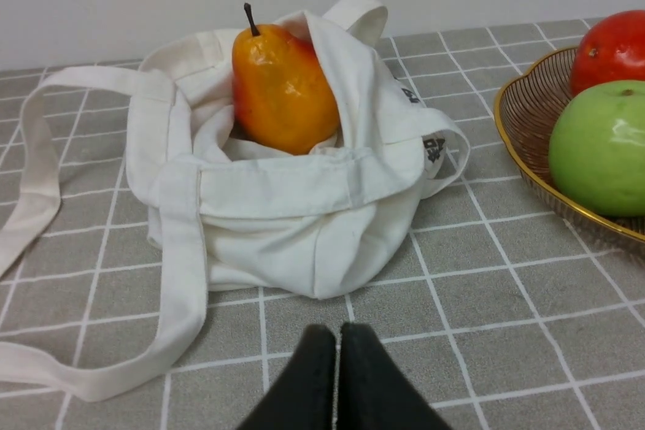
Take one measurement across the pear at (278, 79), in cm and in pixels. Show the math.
Physical size ≈ 6.2 cm
Edge pixels: (233, 80), (325, 78)
Apparent size = √((325 - 233)² + (80 - 78)²) = 92 px
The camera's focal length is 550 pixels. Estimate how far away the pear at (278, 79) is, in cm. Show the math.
Distance = focal length · physical size / apparent size = 550 · 6.2 / 92 = 37.1 cm
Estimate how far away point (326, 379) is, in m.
0.092
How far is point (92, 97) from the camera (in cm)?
48.6
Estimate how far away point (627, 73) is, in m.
0.348
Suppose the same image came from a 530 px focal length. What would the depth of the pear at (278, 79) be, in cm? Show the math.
Distance = focal length · physical size / apparent size = 530 · 6.2 / 92 = 35.7 cm
